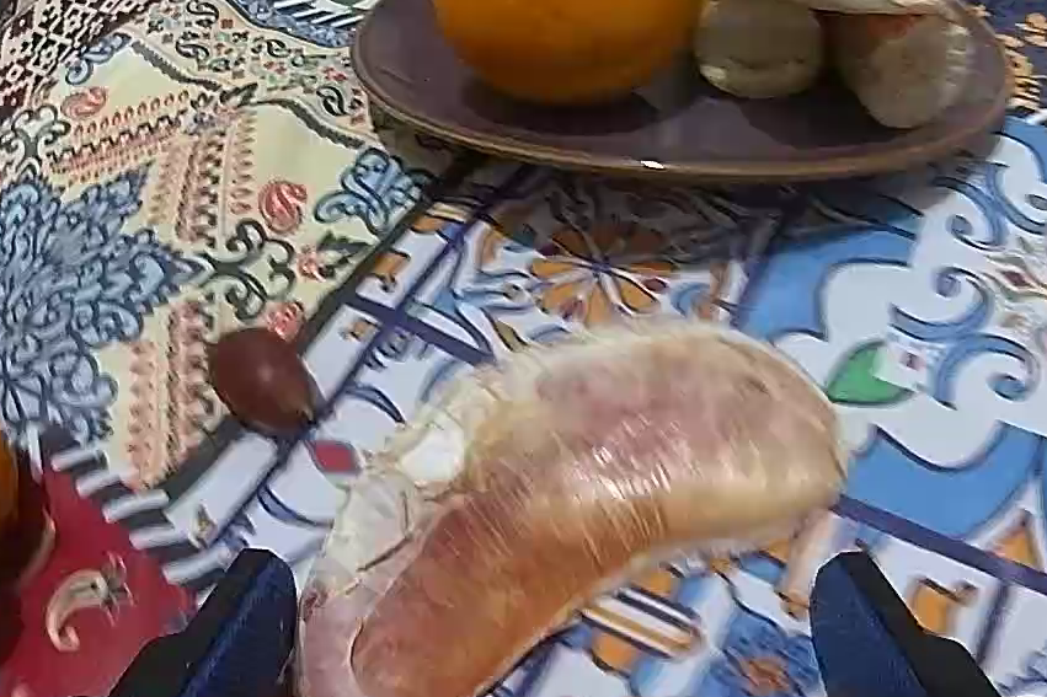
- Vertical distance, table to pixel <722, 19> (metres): 0.025
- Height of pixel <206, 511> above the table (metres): 0.000
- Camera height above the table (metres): 0.120
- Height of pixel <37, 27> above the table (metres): 0.020
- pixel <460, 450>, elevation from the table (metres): 0.017
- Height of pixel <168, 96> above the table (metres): 0.015
